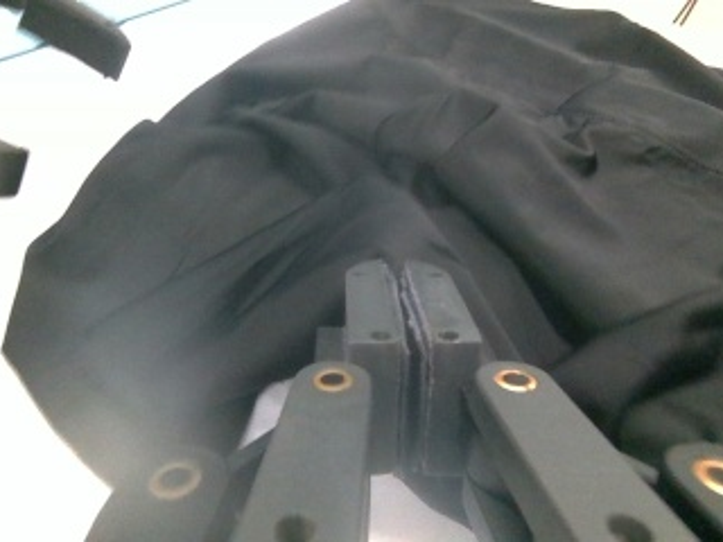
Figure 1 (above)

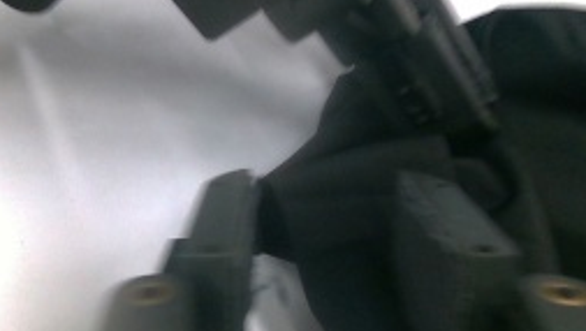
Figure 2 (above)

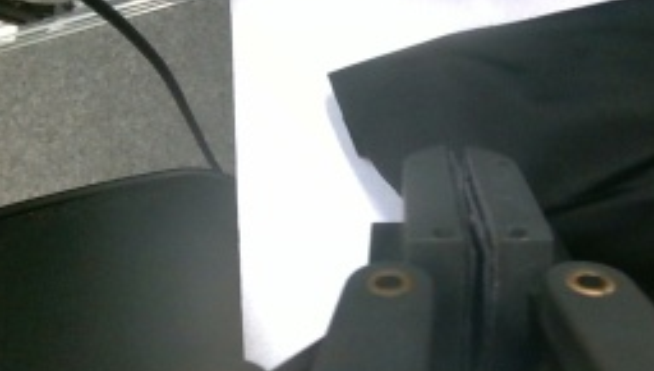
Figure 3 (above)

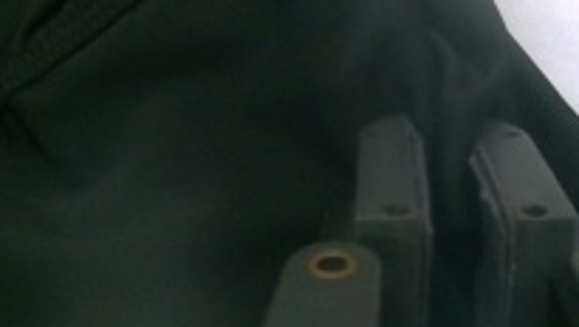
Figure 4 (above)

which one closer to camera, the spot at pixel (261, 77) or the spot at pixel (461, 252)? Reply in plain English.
The spot at pixel (461, 252) is nearer the lens.
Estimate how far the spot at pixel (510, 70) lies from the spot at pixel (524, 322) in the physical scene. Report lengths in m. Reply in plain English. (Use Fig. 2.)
About 0.122 m, straight-line.
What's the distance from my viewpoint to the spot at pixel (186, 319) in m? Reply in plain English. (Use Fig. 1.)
Close to 0.164 m.
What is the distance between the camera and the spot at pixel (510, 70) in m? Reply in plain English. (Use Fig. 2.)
0.169 m, roughly.
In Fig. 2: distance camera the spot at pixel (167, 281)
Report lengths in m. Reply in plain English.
Depth: 0.071 m.
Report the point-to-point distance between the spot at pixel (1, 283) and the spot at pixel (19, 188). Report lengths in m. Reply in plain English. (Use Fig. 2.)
Around 0.029 m, point to point.
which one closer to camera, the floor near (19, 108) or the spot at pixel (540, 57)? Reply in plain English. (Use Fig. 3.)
The spot at pixel (540, 57) sits closer.
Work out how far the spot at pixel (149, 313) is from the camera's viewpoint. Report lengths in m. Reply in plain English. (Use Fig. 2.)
That's 0.065 m.
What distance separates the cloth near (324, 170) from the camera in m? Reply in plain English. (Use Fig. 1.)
About 0.196 m from the camera.
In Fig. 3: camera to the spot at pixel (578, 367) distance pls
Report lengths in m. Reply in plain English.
The depth is 0.059 m.
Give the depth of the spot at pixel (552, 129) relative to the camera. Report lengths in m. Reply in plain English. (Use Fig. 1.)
The spot at pixel (552, 129) sits about 0.243 m away.
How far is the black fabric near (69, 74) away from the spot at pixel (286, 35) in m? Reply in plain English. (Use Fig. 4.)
That's roughly 0.047 m.
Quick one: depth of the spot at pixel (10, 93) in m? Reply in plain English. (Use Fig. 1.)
Close to 0.278 m.
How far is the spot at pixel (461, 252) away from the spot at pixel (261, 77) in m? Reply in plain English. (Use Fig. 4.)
roughly 0.056 m
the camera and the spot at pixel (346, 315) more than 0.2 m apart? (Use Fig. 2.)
Nope.
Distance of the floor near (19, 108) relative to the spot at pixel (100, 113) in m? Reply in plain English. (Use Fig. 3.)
It's about 0.183 m.
